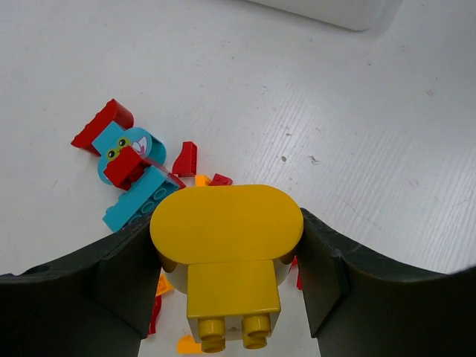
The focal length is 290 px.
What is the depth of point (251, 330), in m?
0.095
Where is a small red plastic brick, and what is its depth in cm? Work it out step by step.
Location: (184, 167)
Opposite edges: (184, 142), (184, 176)
Span in pixels = 176 - 142 = 34 px
Physical span: about 3.3 cm
Distance from the camera = focal length * physical span / span in pixels = 290 * 3.3 / 34 = 28.1 cm
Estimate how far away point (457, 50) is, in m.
0.265
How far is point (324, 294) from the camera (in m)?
0.093
